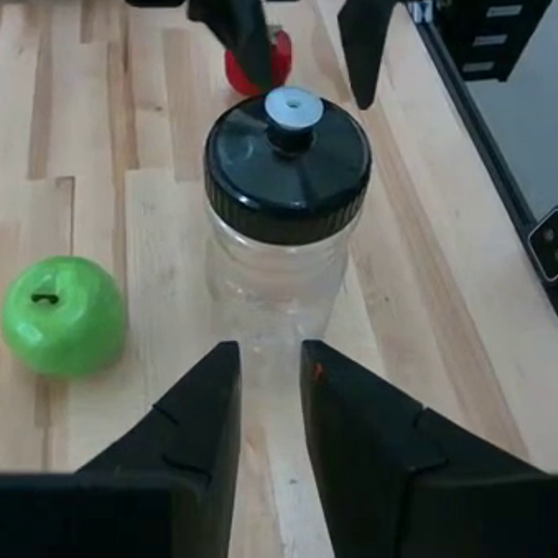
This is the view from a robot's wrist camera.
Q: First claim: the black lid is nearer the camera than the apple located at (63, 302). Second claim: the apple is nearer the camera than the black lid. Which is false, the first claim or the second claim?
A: The second claim.
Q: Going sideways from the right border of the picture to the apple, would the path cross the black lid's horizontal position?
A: Yes.
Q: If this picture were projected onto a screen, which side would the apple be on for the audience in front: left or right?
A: Left.
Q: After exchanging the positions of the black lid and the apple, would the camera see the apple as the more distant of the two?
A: No.
